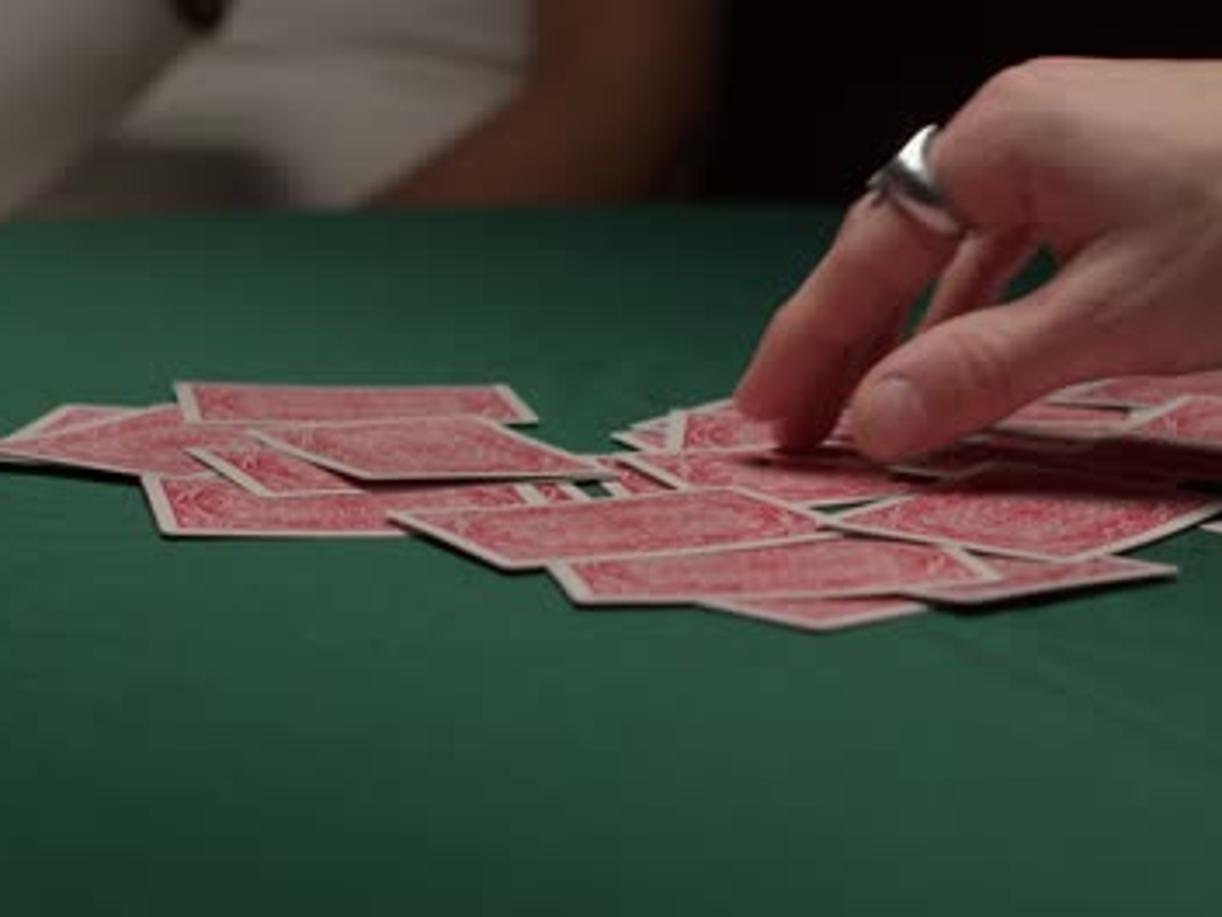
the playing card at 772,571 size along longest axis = 84 millimetres
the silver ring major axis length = 23 millimetres
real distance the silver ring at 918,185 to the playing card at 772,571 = 128 millimetres
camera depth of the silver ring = 808 millimetres
